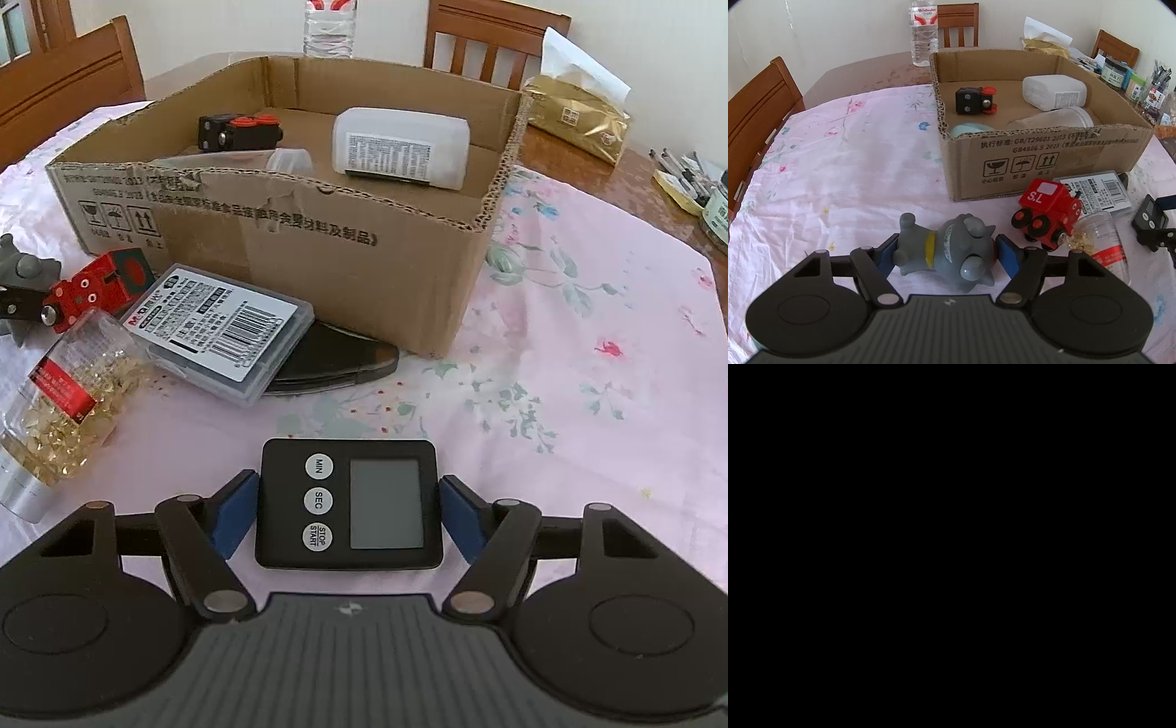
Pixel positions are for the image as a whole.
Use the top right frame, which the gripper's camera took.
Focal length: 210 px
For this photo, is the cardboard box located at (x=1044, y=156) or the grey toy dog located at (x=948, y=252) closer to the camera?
The grey toy dog
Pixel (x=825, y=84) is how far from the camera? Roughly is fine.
Around 43cm
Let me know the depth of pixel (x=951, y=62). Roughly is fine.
Around 31cm
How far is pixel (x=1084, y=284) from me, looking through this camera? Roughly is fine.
Around 6cm
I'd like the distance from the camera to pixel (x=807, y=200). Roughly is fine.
Around 20cm
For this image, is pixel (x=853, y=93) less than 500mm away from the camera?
Yes
